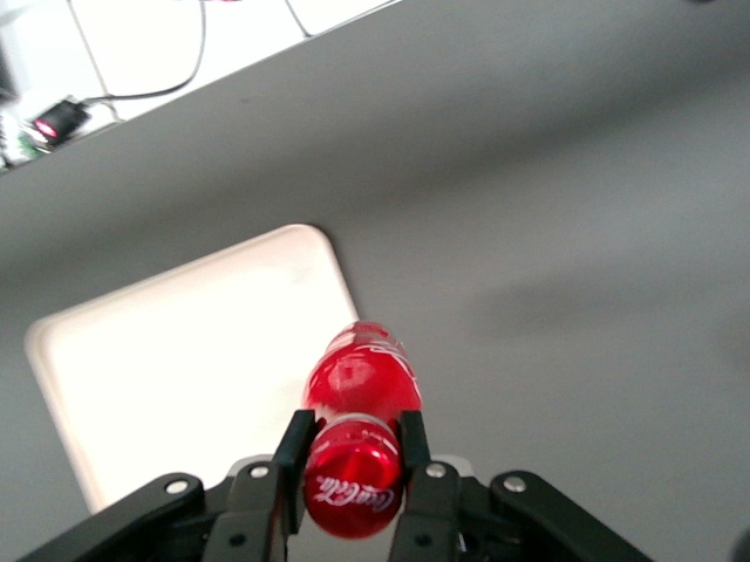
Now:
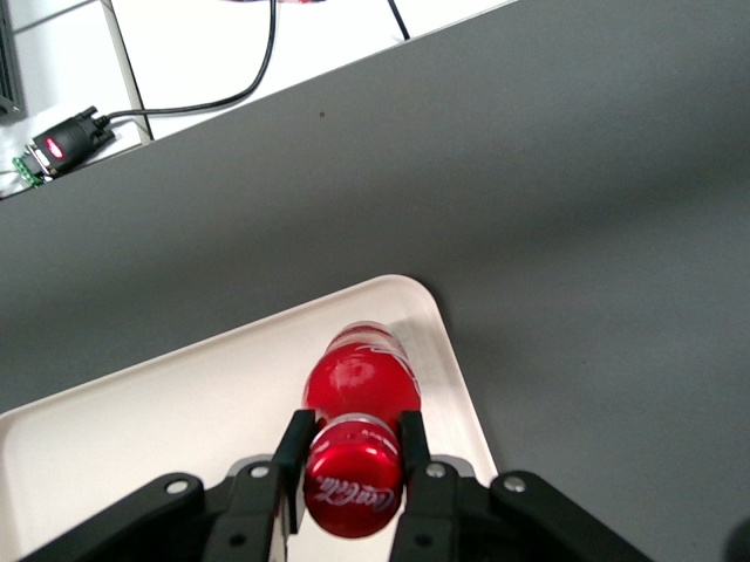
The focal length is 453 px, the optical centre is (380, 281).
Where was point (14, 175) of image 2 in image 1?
[19, 149]
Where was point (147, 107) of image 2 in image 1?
[111, 93]
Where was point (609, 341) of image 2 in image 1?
[445, 266]
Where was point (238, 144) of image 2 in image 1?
[184, 126]
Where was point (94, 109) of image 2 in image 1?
[71, 96]
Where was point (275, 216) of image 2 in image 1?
[216, 181]
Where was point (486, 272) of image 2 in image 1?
[363, 220]
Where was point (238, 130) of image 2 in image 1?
[183, 115]
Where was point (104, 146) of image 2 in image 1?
[80, 125]
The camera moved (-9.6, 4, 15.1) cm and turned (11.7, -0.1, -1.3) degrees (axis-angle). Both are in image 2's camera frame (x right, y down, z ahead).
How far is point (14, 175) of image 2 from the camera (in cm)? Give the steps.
In image 1: (19, 149)
Lens distortion: small
Without the rotation = (19, 149) rotated by (-11.7, 0.1, 1.3) degrees = (36, 237)
Parallax in y = 237 − 175 = 62 px
Pixels from centre = 237 − 281 = -44 px
Depth = (focal length × move down − pixels from centre × move ahead) ÷ parallax = (453 × 4 − (-44) × 15.1) ÷ 62 = (1812 − (-664.4)) ÷ 62 = 2476.4 ÷ 62 = 39.9 cm
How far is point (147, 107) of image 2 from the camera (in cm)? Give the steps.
In image 1: (111, 93)
Lens distortion: small
Without the rotation = (111, 93) rotated by (-11.7, 0.1, 1.3) degrees = (131, 189)
Parallax in y = 189 − 107 = 82 px
Pixels from centre = 189 − 281 = -92 px
Depth = (focal length × move down − pixels from centre × move ahead) ÷ parallax = (453 × 4 − (-92) × 15.1) ÷ 82 = (1812 − (-1389.2)) ÷ 82 = 3201.2 ÷ 82 = 39.0 cm
